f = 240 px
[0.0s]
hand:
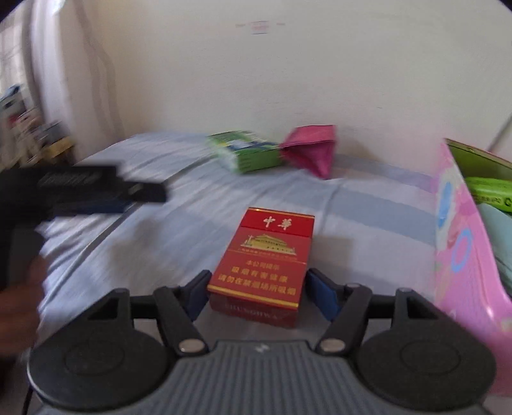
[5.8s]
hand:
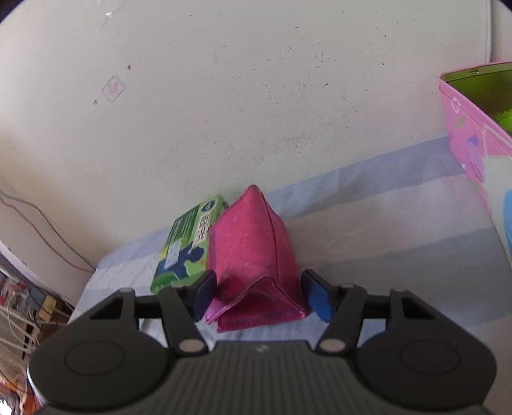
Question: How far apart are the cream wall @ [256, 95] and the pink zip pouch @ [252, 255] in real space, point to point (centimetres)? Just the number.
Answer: 15.2

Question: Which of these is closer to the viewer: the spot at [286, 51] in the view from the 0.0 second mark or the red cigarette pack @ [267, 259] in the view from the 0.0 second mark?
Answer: red cigarette pack @ [267, 259] in the view from the 0.0 second mark

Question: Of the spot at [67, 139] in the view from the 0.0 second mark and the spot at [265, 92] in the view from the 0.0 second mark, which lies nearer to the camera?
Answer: spot at [265, 92] in the view from the 0.0 second mark

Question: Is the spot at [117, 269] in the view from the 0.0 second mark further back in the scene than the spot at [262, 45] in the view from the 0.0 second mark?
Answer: No.

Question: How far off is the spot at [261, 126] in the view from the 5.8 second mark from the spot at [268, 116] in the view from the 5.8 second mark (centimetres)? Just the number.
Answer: 1.4

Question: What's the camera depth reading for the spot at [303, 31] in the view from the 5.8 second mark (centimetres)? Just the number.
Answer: 14.6

